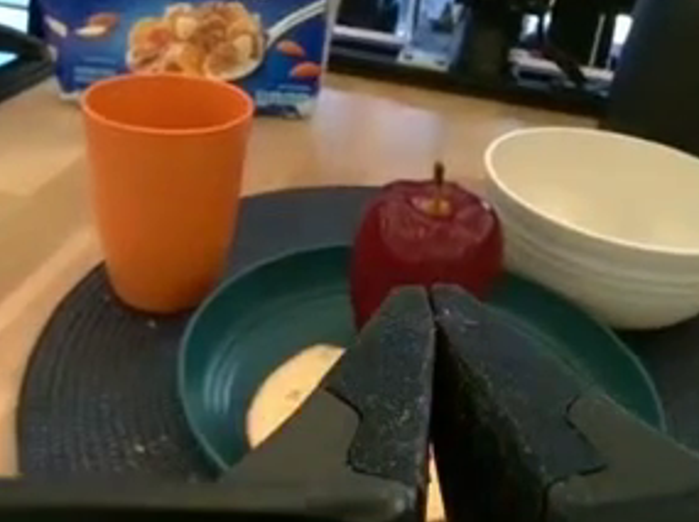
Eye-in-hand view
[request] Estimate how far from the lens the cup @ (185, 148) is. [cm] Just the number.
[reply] 35
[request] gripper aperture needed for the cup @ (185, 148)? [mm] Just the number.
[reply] 69
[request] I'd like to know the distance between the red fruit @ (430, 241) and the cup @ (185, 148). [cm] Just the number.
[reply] 12
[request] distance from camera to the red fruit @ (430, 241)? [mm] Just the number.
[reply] 345
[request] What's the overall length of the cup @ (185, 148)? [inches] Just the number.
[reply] 5
